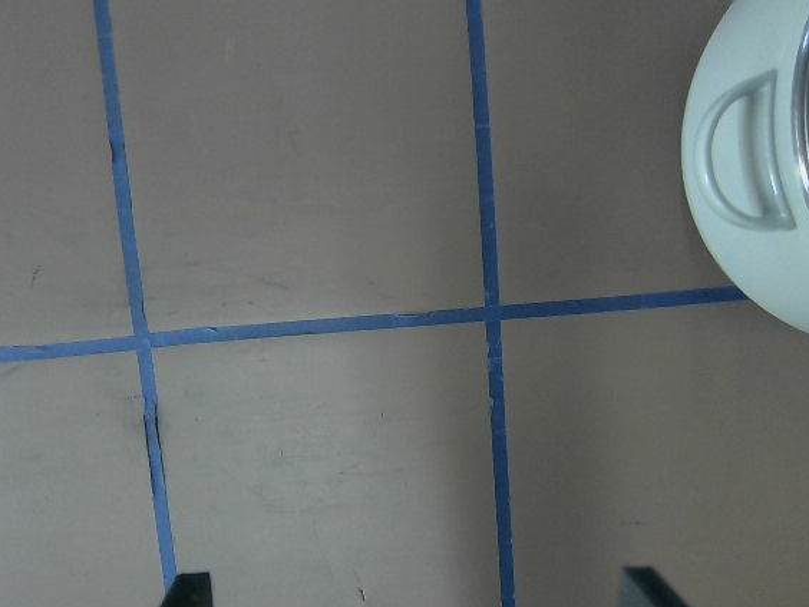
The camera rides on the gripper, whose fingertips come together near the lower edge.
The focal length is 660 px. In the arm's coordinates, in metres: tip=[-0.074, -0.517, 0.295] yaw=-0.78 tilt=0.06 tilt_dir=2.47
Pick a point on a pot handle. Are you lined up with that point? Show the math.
Pot handle: at (758, 142)
Spot straight below the gripper: (403, 383)
Offset right in the image ≈ 0.163 m
Offset up in the image ≈ 0.133 m
Image right, in the arm's axes = (cos(yaw), sin(yaw)) = (cos(-0.78), sin(-0.78)) = (0.711, -0.703)
Image up, in the arm's axes = (-sin(yaw), cos(yaw)) = (0.703, 0.711)
Move = offset right × image right + offset up × image up = 0.163 × (0.711, -0.703) + 0.133 × (0.703, 0.711) = (0.209, -0.020) m
Target = tip + move = (-0.074, -0.517) + (0.209, -0.020) = (0.135, -0.537) m
Length of the move = √(0.209² + (-0.020)²) = 0.210 m
Lined up (within 0.02 m)? 0.210 ≥ 0.02, so no
